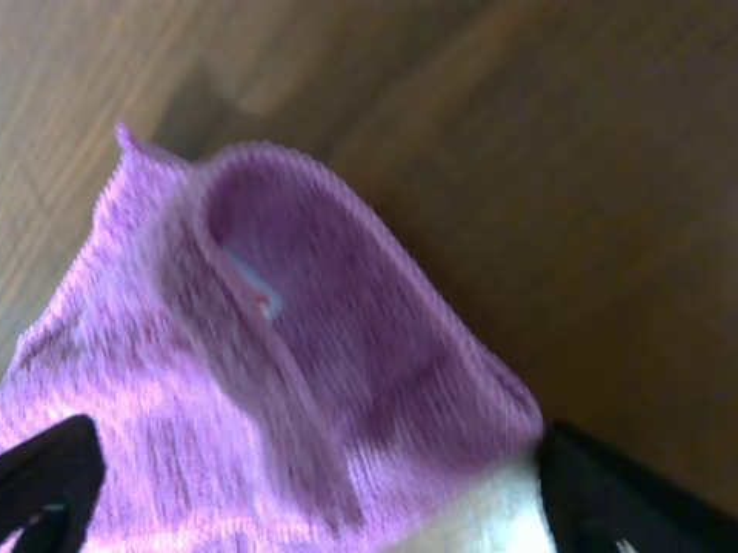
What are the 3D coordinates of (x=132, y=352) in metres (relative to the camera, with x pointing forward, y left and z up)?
(0.124, 0.062, -0.020)

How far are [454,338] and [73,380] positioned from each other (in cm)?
10.6

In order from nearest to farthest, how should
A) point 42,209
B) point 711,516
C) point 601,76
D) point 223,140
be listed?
point 711,516
point 601,76
point 223,140
point 42,209

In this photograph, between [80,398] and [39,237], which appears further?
[39,237]

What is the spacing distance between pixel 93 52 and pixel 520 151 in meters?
0.135

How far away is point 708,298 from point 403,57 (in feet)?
0.234

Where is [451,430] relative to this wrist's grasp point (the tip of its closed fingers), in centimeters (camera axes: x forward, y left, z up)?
(0.1, -2.5, 0.6)

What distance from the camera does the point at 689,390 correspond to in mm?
89

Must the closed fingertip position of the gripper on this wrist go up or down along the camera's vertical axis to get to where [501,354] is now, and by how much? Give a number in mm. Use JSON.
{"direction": "up", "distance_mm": 19}

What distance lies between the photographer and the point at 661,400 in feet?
0.299

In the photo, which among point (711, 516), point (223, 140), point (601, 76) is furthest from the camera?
point (223, 140)

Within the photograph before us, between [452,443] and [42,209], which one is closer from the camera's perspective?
[452,443]

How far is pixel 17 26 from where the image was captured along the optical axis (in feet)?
0.543

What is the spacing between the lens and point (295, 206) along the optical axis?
0.331 ft

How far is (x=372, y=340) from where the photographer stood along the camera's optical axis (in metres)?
0.101

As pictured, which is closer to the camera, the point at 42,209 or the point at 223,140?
the point at 223,140

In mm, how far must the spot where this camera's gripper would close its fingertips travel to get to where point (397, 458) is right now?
16

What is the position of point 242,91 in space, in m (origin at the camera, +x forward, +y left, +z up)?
(0.124, 0.032, 0.047)

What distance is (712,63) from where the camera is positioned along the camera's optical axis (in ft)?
0.276

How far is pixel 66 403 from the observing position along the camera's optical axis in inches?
5.24

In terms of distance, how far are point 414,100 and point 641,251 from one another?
0.169 feet

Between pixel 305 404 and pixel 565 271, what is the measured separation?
0.177ft

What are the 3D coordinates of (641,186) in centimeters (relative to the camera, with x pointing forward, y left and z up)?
(9.0, -4.6, 1.5)

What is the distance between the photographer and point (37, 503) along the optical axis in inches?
2.76

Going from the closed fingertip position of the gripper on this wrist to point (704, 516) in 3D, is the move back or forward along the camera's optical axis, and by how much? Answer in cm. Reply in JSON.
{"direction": "back", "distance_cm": 2.9}

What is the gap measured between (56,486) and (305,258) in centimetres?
6.0

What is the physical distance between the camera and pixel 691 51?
85mm
